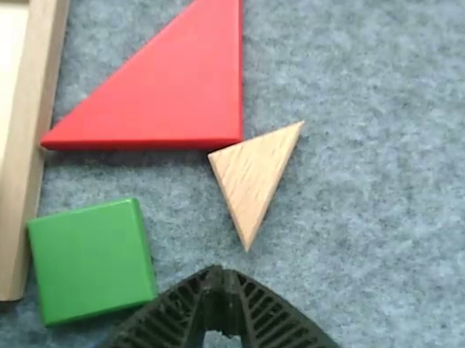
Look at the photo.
true width of the green square:
4 cm
camera range to the plain wood triangle at 254,169:
13 cm
